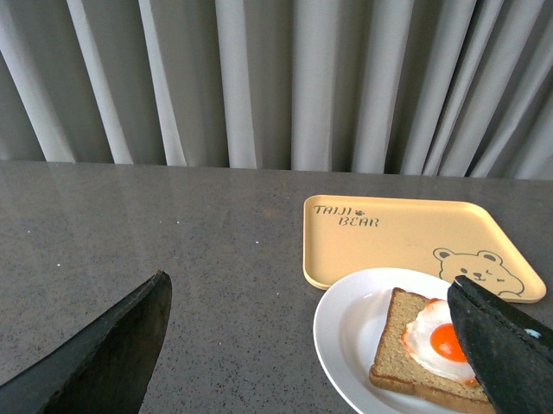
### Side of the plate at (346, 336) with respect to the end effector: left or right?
Right.

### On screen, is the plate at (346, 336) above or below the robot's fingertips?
Below.

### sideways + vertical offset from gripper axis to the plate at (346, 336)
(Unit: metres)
Right: 0.066 m and down: 0.225 m.

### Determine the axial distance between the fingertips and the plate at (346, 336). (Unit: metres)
About 0.169 m.

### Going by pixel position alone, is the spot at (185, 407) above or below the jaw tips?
Below.

